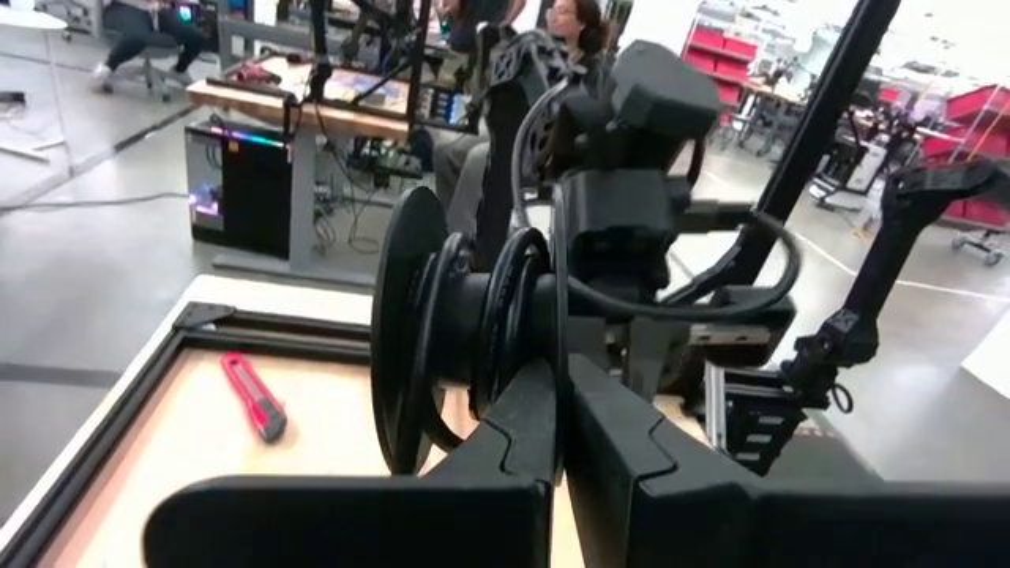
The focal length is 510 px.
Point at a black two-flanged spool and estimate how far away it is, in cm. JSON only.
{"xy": [464, 324], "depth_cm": 12.0}
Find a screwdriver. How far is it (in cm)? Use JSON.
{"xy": [269, 418], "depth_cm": 57.2}
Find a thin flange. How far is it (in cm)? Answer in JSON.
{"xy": [415, 234], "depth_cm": 12.8}
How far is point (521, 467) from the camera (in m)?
0.06
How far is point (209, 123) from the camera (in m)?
2.12
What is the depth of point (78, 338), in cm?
169.3
